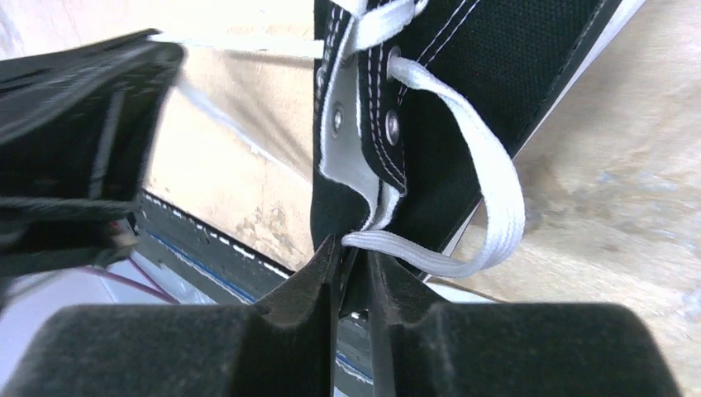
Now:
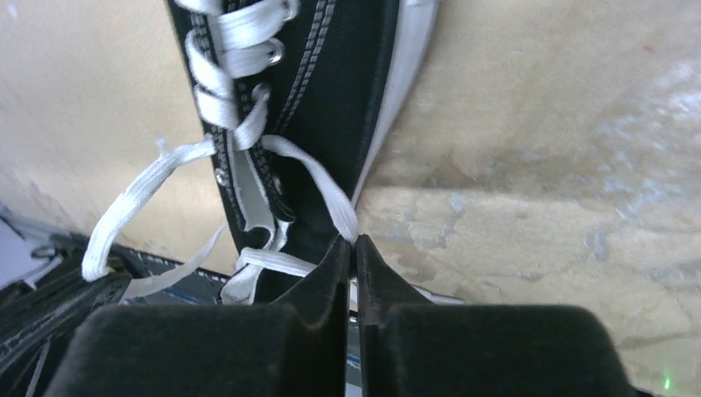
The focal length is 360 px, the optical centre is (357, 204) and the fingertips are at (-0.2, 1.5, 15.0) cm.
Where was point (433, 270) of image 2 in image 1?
[473, 283]
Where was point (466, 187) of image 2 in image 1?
[555, 199]
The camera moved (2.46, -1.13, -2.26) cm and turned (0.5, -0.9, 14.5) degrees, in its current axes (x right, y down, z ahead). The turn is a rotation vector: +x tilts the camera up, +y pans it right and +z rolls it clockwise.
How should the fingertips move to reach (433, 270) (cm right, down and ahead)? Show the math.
Same point in image 1: (473, 283)
Lens distortion: small
With the camera's turn undone = (473, 283) rotated by (-0.5, 0.9, -14.5) degrees = (496, 254)
Parallax in x = 496 - 433 = 63 px
Pixels from centre = 496 - 357 = 139 px
Depth = (focal length × move right - pixels from centre × move ahead) / parallax = (360 × 2.46 - 139 × (-2.26)) / 63 = (885.6 - (-314.14)) / 63 = 1199.74 / 63 = 19.0 cm
Right of the camera = (x - centre x) × depth / focal length = (433 - 357) × 19.0 / 360 = 4.0 cm
Down from the camera = (y - centre y) × depth / focal length = (270 - 204) × 19.0 / 360 = 3.5 cm
From the fingertips = (right, down, depth) - fingertips = (4.0, 3.5, 19.0) - (-0.2, 1.5, 15.0) = (4.2, 2.0, 4.0) cm
Between the fingers? no
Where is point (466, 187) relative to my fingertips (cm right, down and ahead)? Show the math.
Same point in image 1: (555, 199)
Lens distortion: small
With the camera's turn undone = (555, 199) rotated by (-0.5, 0.9, -14.5) degrees = (555, 152)
Parallax in x = 555 - 466 = 89 px
Pixels from centre = 555 - 357 = 198 px
Depth = (focal length × move right - pixels from centre × move ahead) / parallax = (360 × 2.46 - 198 × (-2.26)) / 89 = (885.6 - (-447.48)) / 89 = 1333.08 / 89 = 15.0 cm
Right of the camera = (x - centre x) × depth / focal length = (466 - 357) × 15.0 / 360 = 4.5 cm
Down from the camera = (y - centre y) × depth / focal length = (187 - 204) × 15.0 / 360 = -0.7 cm
From the fingertips = (right, down, depth) - fingertips = (4.5, -0.7, 15.0) - (-0.2, 1.5, 15.0) = (4.7, -2.2, 0.0) cm
Between the fingers? no
